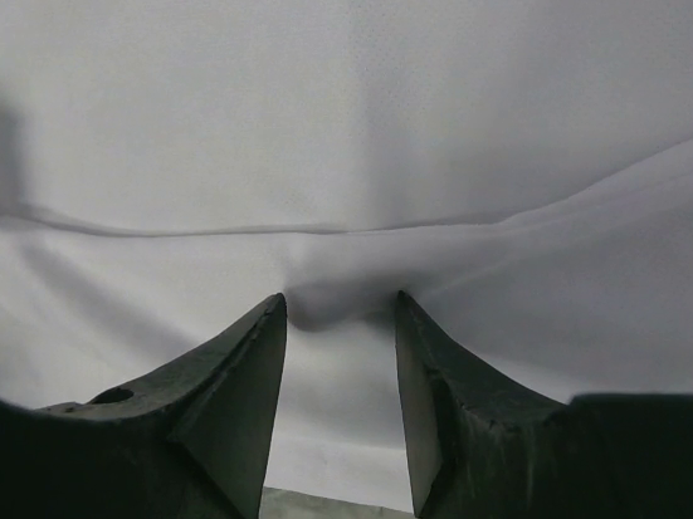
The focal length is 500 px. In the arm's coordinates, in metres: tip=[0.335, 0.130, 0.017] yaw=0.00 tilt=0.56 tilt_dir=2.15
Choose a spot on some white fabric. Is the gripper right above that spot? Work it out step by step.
White fabric: pixel (191, 132)
Spot straight below the gripper: (342, 304)
Error right in the picture ≈ -0.049 m
Error up in the picture ≈ 0.049 m
Picture right, in the arm's axes = (cos(yaw), sin(yaw)) = (cos(0.00), sin(0.00)) = (1.000, 0.000)
Picture up, in the arm's axes = (-sin(yaw), cos(yaw)) = (0.000, 1.000)
Move = error right × picture right + error up × picture up = -0.049 × (1.000, 0.000) + 0.049 × (0.000, 1.000) = (-0.049, 0.049) m
New position = tip + move = (0.335, 0.130) + (-0.049, 0.049) = (0.286, 0.179) m
Distance to move = √((-0.049)² + 0.049²) = 0.069 m
Lined up (within 0.02 m)? 0.069 ≥ 0.02, so no
